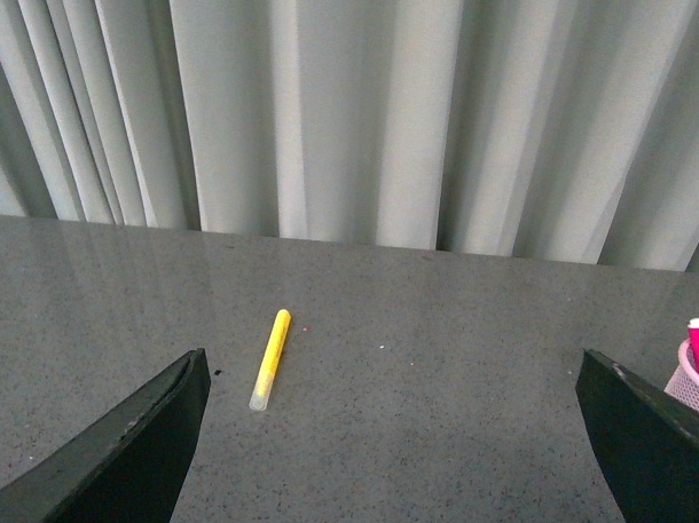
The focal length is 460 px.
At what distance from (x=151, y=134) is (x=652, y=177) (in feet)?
2.283

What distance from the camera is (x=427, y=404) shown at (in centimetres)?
41.4

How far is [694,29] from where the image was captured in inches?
20.80

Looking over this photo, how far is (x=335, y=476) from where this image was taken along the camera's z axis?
347 millimetres

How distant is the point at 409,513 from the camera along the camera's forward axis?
1.064ft

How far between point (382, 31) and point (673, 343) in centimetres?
49.8

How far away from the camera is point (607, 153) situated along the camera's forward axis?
581mm

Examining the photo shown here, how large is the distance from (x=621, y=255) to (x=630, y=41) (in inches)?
12.22

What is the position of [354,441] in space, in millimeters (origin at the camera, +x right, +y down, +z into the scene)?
(4, 149, 376)

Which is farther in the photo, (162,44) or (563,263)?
(563,263)

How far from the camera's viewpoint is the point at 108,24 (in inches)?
21.14

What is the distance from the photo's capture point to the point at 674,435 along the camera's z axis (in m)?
0.073

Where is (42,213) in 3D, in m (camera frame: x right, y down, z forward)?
(-0.498, -0.078, 0.735)

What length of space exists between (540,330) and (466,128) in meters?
0.282

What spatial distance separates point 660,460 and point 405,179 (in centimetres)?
57.5

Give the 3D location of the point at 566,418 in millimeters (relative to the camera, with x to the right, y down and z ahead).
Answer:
(196, 142, 408)

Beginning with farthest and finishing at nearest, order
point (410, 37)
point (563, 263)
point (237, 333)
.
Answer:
1. point (563, 263)
2. point (410, 37)
3. point (237, 333)

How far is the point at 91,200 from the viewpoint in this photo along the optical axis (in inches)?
27.15

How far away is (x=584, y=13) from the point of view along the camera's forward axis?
52.4cm

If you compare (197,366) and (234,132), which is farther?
(234,132)

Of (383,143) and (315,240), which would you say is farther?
(315,240)

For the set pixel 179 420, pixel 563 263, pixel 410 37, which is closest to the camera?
pixel 179 420

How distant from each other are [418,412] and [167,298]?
1.062 ft
